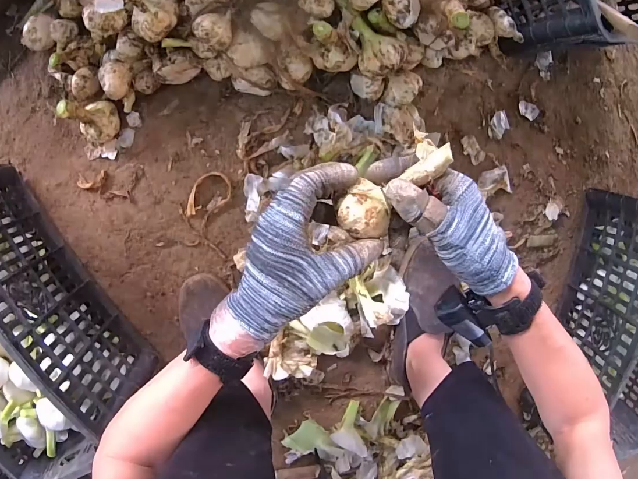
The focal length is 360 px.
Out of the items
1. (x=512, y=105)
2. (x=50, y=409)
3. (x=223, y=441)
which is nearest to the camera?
(x=223, y=441)

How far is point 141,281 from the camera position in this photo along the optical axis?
49.8cm

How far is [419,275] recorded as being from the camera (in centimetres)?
48.7

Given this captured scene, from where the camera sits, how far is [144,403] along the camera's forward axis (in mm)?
261

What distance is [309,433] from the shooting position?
0.572 meters

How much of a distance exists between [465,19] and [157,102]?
40.5cm

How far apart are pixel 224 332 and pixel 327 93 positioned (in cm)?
33.1

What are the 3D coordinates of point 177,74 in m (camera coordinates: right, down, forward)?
(-0.172, -0.210, 0.389)

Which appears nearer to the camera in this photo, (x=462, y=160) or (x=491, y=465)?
(x=491, y=465)

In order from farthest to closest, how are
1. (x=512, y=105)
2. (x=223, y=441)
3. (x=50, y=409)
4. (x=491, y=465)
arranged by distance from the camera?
(x=512, y=105) → (x=50, y=409) → (x=223, y=441) → (x=491, y=465)

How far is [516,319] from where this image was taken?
26.6 cm

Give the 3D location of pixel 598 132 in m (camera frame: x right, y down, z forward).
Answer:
(0.519, -0.206, 0.489)

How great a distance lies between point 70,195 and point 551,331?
2.130ft

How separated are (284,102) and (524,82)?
385 mm

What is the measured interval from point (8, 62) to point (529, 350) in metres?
0.845

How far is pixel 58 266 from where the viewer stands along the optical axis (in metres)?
0.451

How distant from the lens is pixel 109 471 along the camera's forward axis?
23.0cm

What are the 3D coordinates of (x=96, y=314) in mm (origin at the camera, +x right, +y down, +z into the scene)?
(-341, 111, 466)

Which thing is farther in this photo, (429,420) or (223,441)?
(429,420)

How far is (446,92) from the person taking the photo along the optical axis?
46.7 cm

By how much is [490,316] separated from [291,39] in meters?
0.349

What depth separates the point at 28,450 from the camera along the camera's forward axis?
0.395m
